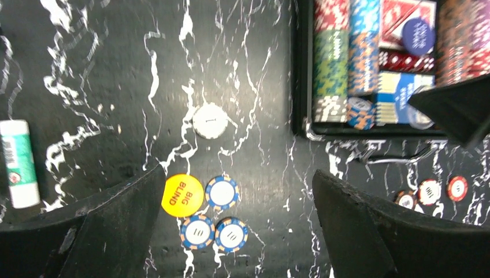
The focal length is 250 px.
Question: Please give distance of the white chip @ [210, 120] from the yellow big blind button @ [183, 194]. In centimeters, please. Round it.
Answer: 9 centimeters

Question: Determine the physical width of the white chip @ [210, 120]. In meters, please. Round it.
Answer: 0.04 meters

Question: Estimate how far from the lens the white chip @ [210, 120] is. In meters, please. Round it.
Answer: 0.28 meters

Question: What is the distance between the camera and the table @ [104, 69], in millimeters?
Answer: 259 millimeters

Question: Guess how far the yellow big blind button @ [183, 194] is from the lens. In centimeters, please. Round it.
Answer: 28 centimeters

